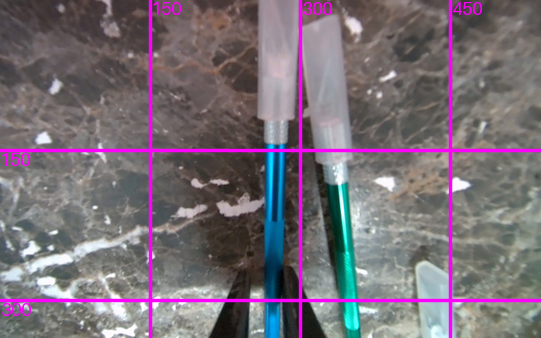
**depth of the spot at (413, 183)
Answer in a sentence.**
Seen from the camera, the spot at (413, 183) lies at a depth of 85 mm.

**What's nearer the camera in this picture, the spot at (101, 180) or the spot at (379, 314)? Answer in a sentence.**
Of the spot at (379, 314) and the spot at (101, 180), the one nearer the lens is the spot at (101, 180).

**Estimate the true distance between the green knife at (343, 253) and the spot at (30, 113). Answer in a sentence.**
The green knife at (343, 253) and the spot at (30, 113) sit about 129 mm from each other.

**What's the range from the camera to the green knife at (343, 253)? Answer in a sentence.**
The estimated depth of the green knife at (343, 253) from the camera is 85 mm.

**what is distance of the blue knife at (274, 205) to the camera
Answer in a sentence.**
The blue knife at (274, 205) is at a depth of 79 mm.

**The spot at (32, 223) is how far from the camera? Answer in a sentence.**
Relative to the camera, the spot at (32, 223) sits at a depth of 89 mm.

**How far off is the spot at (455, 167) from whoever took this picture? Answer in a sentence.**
From where the picture was taken, the spot at (455, 167) is about 83 mm away.

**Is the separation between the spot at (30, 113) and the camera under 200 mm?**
Yes

